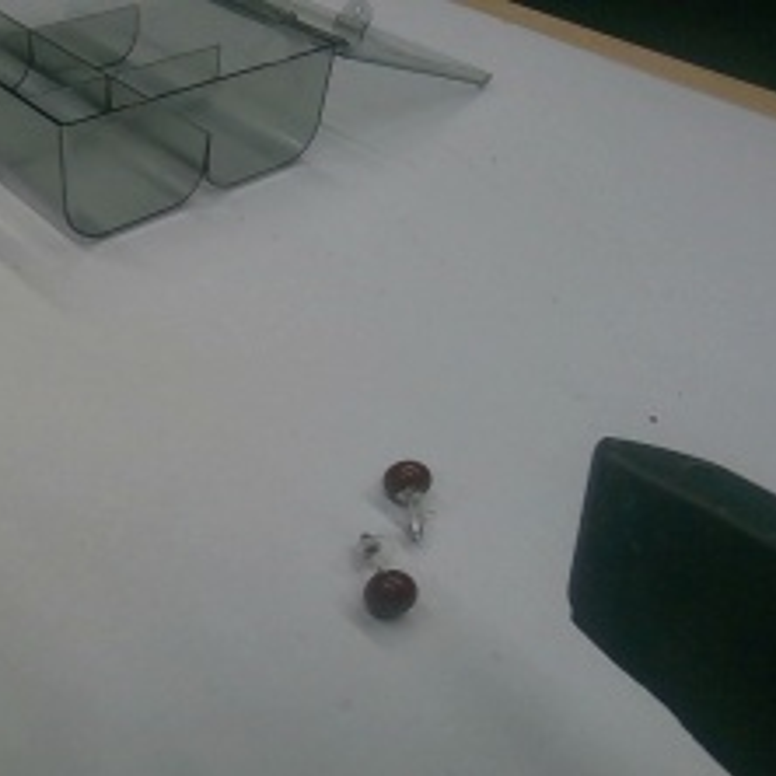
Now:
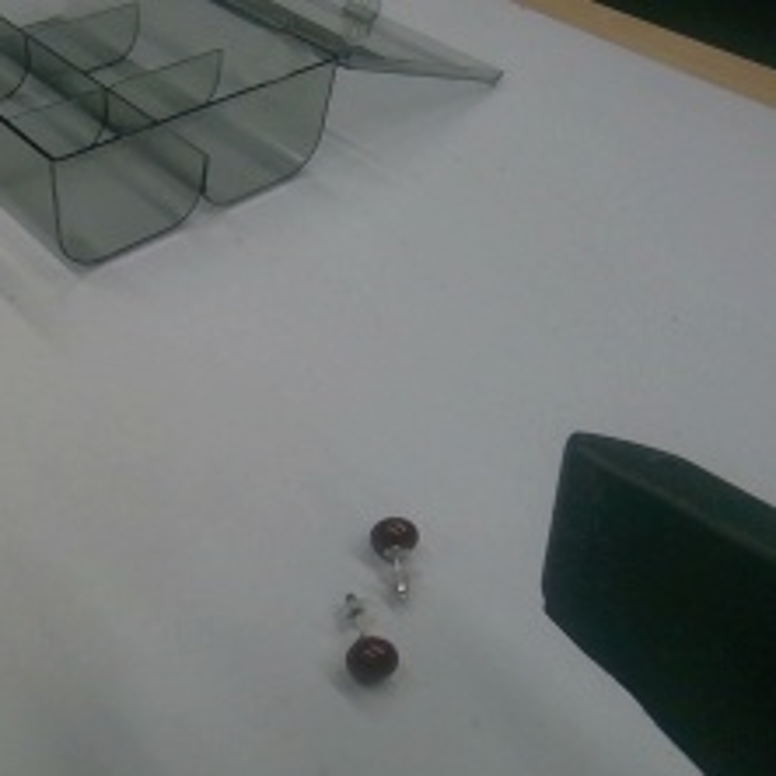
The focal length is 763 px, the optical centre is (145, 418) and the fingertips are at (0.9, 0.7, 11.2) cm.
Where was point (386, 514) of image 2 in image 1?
[399, 459]
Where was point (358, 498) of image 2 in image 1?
[368, 448]
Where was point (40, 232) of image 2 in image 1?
[45, 209]
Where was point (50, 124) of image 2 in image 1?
[56, 100]
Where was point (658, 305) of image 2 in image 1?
[661, 289]
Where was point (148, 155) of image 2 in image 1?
[151, 138]
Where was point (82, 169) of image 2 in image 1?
[85, 153]
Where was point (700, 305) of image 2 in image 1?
[702, 289]
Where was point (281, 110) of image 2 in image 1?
[278, 105]
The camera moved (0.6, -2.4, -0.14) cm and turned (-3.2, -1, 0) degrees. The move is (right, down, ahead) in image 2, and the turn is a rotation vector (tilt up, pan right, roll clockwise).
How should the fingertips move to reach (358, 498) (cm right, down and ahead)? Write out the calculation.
In image 1: (368, 448)
Lens distortion: small
Without the rotation = (368, 448) rotated by (3.2, 1, 0) degrees = (382, 405)
Disparity in y = 405 - 498 = -93 px
Pixels from centre = 405 - 418 = -13 px
Depth = (focal length * move down - pixels from centre * move ahead) / disparity = (763 * (-2.4) - (-13) * (-0.14)) / (-93) = (-1831.2 - 1.82) / (-93) = -1833.02 / (-93) = 19.7 cm
Right of the camera = (x - centre x) * depth / focal length = (358 - 145) * 19.7 / 763 = 5.5 cm
Down from the camera = (y - centre y) * depth / focal length = (498 - 418) * 19.7 / 763 = 2.1 cm
From the fingertips = (right, down, depth) - fingertips = (5.5, 2.1, 19.7) - (0.9, 0.7, 11.2) = (4.6, 1.4, 8.5) cm
Would the fingertips close on that exact spot? no
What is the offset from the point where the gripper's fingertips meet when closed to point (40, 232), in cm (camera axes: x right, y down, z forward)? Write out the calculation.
In image 1: (45, 209)
Lens distortion: small
Without the rotation = (45, 209) rotated by (3.2, 1, 0) degrees = (57, 163)
Disparity in y = 163 - 232 = -69 px
Pixels from centre = 163 - 418 = -255 px
Depth = (focal length * move down - pixels from centre * move ahead) / disparity = (763 * (-2.4) - (-255) * (-0.14)) / (-69) = (-1831.2 - 35.7) / (-69) = -1866.9 / (-69) = 27.1 cm
Right of the camera = (x - centre x) * depth / focal length = (40 - 145) * 27.1 / 763 = -3.7 cm
Down from the camera = (y - centre y) * depth / focal length = (232 - 418) * 27.1 / 763 = -6.6 cm
From the fingertips = (right, down, depth) - fingertips = (-3.7, -6.6, 27.1) - (0.9, 0.7, 11.2) = (-4.6, -7.3, 15.9) cm
Would the fingertips close on that exact spot? no
